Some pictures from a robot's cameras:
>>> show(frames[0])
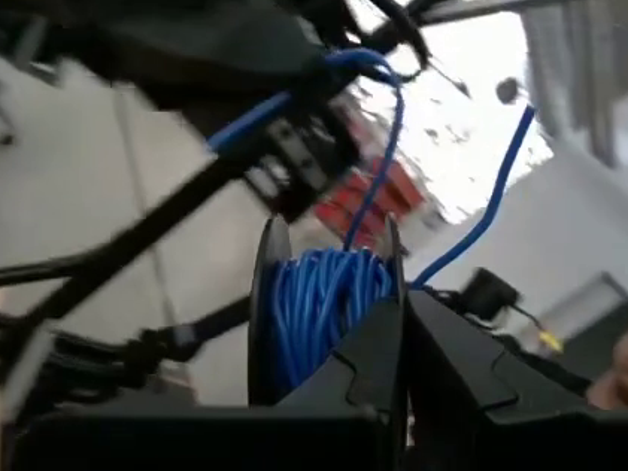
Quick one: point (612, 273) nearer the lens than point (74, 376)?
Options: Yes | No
No
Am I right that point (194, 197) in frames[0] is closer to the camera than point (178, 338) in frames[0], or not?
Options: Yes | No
Yes
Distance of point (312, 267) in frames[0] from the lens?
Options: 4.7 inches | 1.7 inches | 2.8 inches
4.7 inches
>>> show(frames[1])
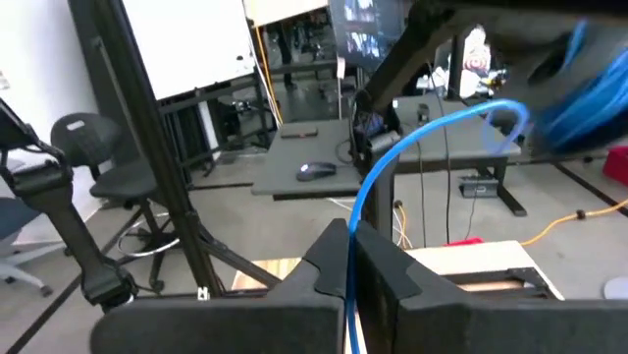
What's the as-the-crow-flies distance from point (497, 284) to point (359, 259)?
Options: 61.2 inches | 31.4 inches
31.4 inches
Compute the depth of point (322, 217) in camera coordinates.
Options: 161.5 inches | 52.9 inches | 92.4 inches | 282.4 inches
92.4 inches
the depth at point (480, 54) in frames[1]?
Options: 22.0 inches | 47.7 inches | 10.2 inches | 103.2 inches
103.2 inches
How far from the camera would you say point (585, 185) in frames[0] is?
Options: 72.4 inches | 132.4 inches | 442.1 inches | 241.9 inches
132.4 inches
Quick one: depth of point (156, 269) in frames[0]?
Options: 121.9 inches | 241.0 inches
121.9 inches
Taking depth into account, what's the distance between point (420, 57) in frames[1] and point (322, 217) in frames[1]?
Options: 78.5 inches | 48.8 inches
78.5 inches
